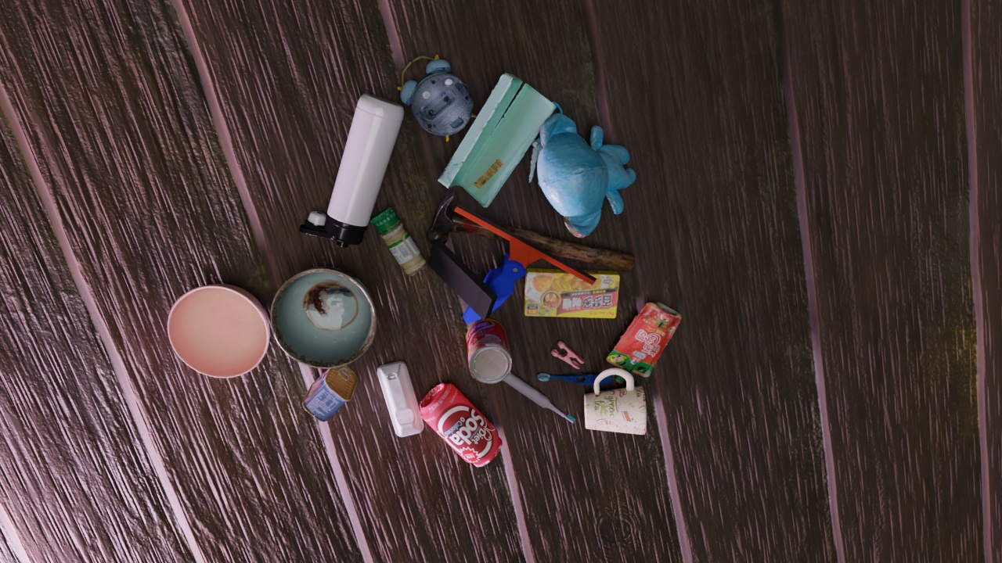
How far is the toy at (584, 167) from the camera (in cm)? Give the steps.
Edge pixels: (552, 114), (621, 213)
Actual size across the view ≈ 18.1 cm
Size in the image = √((621 − 552)² + (213 − 114)²) = 121 px
Focal length ≈ 720 px
Depth = focal length × actual size ÷ size in the image = 720 × 18.1 ÷ 121 = 107.7 cm
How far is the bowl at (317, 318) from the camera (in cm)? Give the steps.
Edge pixels: (269, 318), (376, 318)
Actual size across the view ≈ 16.6 cm
Size in the image = 376 − 269 = 107 px
Depth = focal length × actual size ÷ size in the image = 720 × 16.6 ÷ 107 = 111.7 cm
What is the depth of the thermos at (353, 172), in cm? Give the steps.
Edge pixels: (387, 100), (329, 239)
Actual size across the view ≈ 22.5 cm
Size in the image = √((387 − 329)² + (239 − 100)²) = 151 px
Depth = focal length × actual size ÷ size in the image = 720 × 22.5 ÷ 151 = 107.3 cm
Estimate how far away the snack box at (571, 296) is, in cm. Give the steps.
Edge pixels: (524, 292), (618, 295)
Actual size across the view ≈ 15.3 cm
Size in the image = √((618 − 524)² + (295 − 292)²) = 94 px
Depth = focal length × actual size ÷ size in the image = 720 × 15.3 ÷ 94 = 117.2 cm
